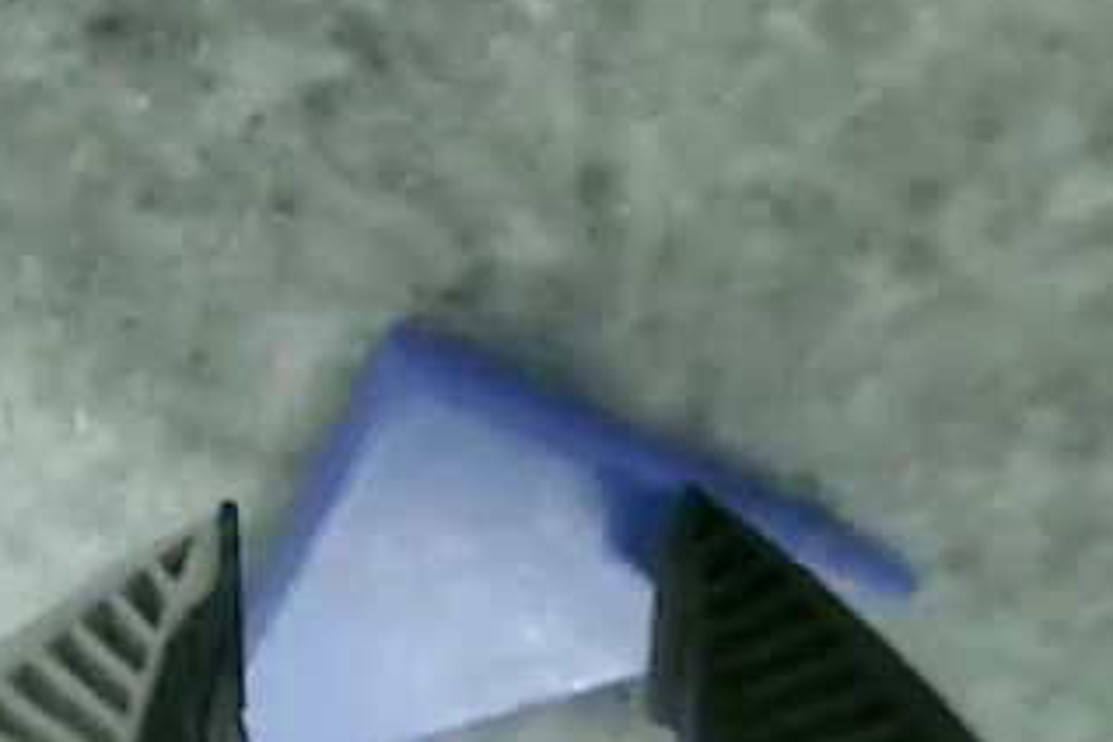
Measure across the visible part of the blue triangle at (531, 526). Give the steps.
Actual size ≈ 2.9 cm
Endpoints: (478, 349), (581, 694)
Size in pixels = √((581 − 478)² + (694 − 349)²) = 360 px
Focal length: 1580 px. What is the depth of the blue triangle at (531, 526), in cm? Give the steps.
Distance = focal length × actual size ÷ size in pixels = 1580 × 2.9 ÷ 360 = 12.7 cm
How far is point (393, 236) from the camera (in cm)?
12.2
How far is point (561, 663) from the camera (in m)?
0.125
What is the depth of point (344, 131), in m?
0.119
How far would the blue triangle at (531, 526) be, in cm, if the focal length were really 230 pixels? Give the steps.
Distance = focal length × actual size ÷ size in pixels = 230 × 2.9 ÷ 360 = 1.9 cm
